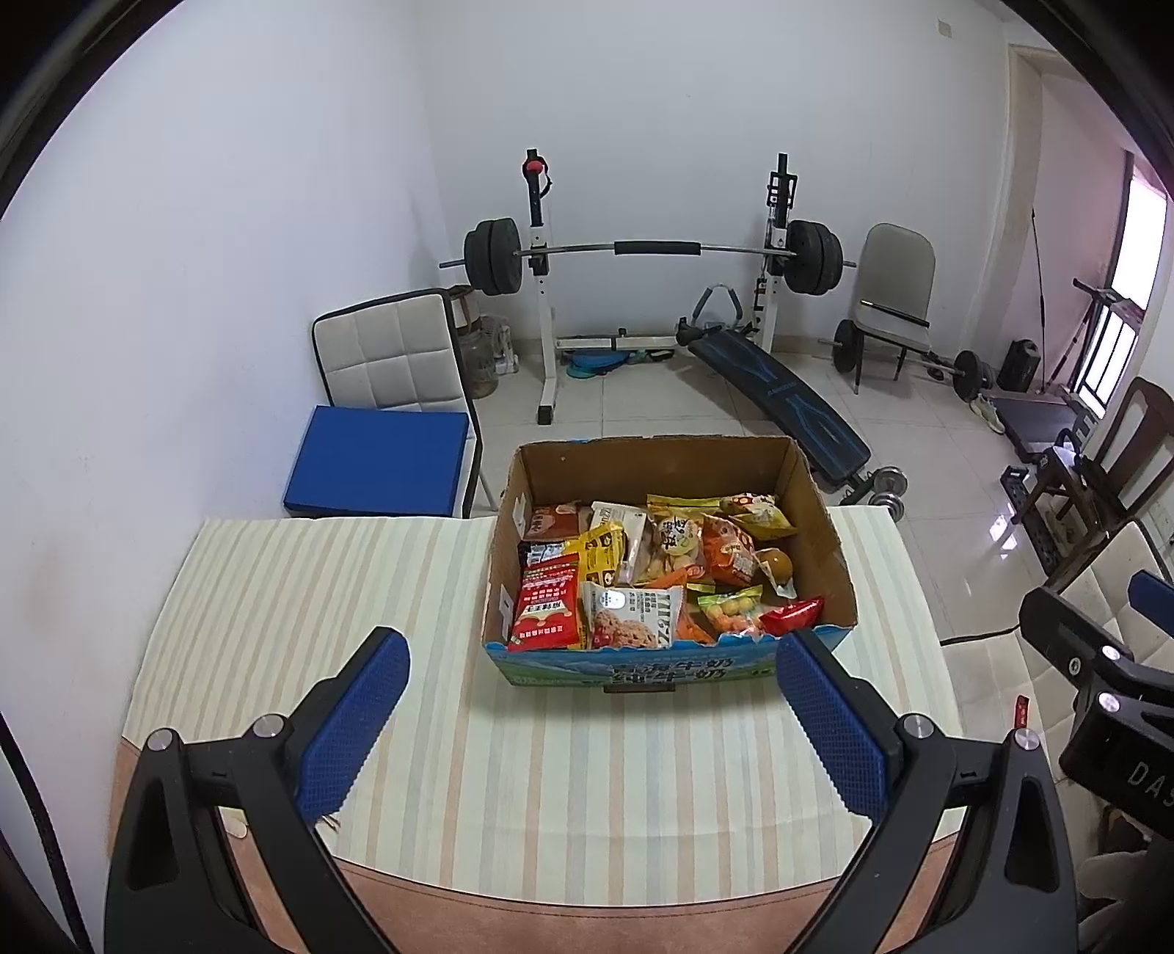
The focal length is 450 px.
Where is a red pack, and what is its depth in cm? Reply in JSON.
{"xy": [544, 617], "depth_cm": 35.3}
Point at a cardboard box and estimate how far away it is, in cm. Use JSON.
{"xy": [613, 468], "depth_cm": 49.0}
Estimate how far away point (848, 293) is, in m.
1.703
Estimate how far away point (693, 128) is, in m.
1.200
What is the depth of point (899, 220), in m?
1.334
